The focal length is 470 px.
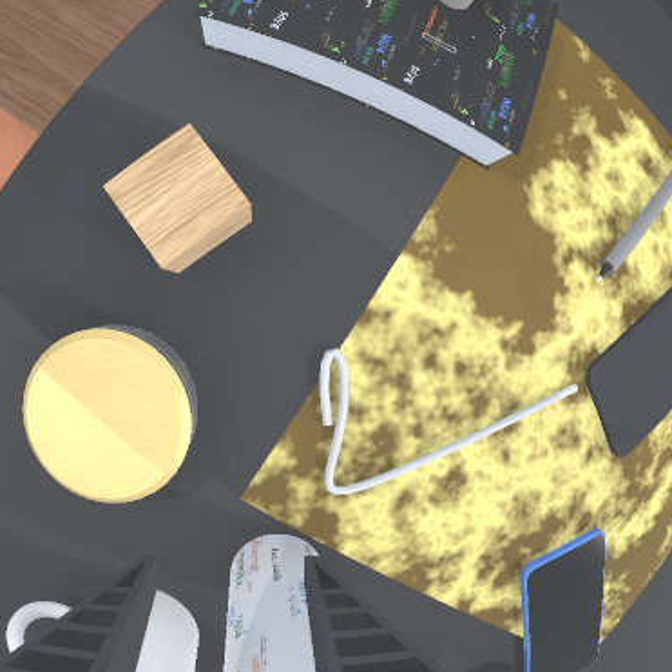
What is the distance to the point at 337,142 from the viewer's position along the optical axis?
9.15 inches

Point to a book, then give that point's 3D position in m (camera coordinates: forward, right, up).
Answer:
[381,20], at (0.197, 0.027, 0.156)

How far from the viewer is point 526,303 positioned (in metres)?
0.258

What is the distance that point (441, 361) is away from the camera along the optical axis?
0.251m

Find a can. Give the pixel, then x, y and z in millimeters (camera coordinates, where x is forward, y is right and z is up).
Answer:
(111, 412), at (190, -100, -33)

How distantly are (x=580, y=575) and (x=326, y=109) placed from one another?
1.124 ft

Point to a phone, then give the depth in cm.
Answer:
(562, 611), 28.0 cm

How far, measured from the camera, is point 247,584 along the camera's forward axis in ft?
0.649

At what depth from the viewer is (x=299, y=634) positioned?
15.7cm

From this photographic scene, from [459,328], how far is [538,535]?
0.502 ft

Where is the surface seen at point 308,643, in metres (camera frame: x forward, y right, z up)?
(0.153, -0.007, -0.117)

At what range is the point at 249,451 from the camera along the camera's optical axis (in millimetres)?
238

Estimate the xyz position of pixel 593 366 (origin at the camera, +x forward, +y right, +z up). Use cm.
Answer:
(26.4, 16.1, -1.5)

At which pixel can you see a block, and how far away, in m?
[180, 200], 0.179 m

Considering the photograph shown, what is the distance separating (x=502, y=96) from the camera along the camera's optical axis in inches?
8.28

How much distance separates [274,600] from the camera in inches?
7.05
